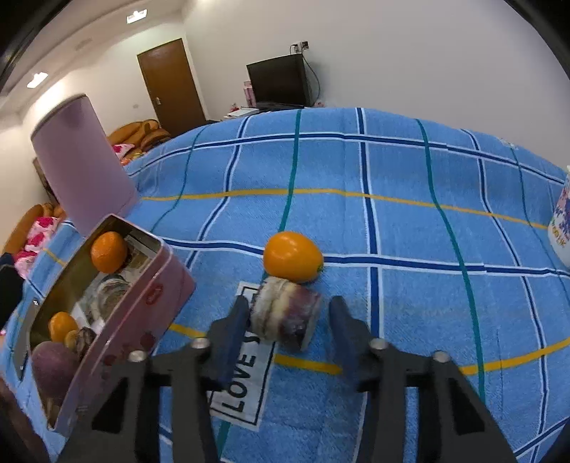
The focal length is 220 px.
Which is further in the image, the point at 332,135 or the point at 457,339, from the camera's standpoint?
the point at 332,135

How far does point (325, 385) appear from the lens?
3.99 inches

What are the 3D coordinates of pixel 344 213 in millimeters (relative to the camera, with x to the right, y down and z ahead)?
(50, -28, 188)

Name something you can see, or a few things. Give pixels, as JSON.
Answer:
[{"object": "white printed container", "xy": [562, 228]}]

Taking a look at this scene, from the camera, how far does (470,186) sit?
179 millimetres

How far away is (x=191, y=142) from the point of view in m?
0.281

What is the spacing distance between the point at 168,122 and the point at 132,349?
4.359m

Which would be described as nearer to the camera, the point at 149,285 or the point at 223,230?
the point at 149,285

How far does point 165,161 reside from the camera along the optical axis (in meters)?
0.294

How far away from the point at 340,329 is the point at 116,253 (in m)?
0.222

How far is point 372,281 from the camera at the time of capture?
140mm

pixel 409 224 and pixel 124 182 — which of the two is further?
pixel 124 182

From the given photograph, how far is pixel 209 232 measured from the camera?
0.203 meters

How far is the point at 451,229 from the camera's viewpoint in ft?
0.514

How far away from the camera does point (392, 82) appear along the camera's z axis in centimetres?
88.4

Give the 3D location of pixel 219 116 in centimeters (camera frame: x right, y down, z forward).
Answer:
(-111.9, -212.8, 305.5)

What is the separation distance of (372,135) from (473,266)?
17.5cm

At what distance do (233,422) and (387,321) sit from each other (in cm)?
11.1
